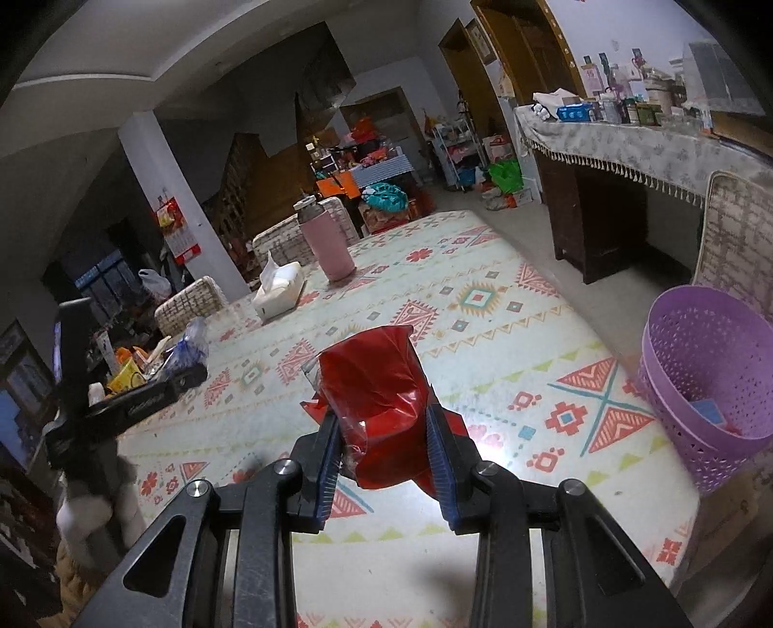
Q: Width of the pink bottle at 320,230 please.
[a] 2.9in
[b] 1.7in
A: [a]
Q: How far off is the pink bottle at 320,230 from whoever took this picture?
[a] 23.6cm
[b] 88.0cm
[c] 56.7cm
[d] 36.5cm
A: [c]
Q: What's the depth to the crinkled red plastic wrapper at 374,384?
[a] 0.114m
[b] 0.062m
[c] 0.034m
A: [a]
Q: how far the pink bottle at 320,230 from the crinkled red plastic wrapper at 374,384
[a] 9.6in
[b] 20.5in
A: [b]
